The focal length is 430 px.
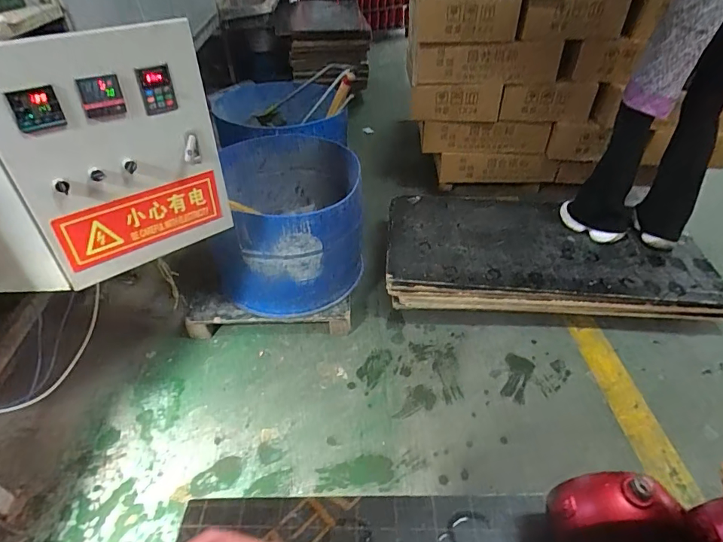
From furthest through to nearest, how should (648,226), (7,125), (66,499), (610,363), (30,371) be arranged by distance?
(648,226)
(610,363)
(30,371)
(66,499)
(7,125)

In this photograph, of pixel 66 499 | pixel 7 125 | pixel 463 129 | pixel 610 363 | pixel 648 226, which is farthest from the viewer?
pixel 463 129

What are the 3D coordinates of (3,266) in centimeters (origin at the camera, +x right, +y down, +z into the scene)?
(-75.1, -1.0, 90.6)

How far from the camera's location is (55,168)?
0.812m

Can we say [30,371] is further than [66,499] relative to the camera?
Yes

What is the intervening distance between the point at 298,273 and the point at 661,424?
1247 mm

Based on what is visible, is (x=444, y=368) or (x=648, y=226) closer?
(x=444, y=368)

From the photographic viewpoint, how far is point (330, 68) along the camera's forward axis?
1.834 m

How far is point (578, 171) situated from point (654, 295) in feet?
2.701

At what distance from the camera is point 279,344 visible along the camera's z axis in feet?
5.192

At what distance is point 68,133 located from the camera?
31.50 inches

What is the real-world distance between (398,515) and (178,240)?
2.646 feet

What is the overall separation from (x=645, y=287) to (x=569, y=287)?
252mm

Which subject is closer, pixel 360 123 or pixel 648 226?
pixel 648 226

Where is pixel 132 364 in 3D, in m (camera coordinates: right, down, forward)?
(-0.798, 0.327, 1.509)

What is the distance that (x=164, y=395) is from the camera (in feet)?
4.711

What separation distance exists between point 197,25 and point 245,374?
1922mm

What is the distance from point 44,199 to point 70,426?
87.5cm

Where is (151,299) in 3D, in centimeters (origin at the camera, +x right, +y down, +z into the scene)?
(-90.1, 12.5, 185.7)

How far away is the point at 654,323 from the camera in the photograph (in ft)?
5.189

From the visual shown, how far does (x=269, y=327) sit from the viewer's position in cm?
162.3

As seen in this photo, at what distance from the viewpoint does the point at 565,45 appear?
177.6cm

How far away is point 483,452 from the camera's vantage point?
1.300m
